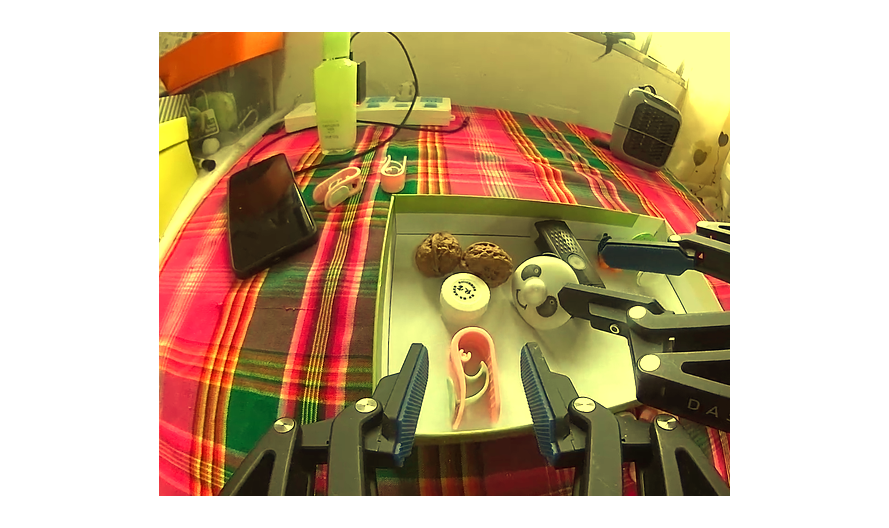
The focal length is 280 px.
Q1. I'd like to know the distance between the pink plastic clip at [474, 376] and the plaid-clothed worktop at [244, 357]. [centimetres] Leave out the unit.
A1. 13.7

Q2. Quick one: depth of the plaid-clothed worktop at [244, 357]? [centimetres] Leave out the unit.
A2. 13.3

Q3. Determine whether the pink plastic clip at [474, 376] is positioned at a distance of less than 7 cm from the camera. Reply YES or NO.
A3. NO

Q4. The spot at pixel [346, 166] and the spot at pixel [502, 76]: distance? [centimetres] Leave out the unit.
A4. 40.6

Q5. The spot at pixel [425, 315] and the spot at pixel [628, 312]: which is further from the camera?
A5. spot at pixel [425, 315]

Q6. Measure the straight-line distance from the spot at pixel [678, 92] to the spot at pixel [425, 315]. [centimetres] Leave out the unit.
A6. 82.6

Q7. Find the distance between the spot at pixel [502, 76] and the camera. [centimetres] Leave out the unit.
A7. 47.6

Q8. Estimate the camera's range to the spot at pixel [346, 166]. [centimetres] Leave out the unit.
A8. 27.5

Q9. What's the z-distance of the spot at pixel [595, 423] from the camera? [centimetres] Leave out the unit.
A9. 6.1

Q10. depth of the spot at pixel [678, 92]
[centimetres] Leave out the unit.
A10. 44.4

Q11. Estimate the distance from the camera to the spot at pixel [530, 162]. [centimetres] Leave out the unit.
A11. 31.0

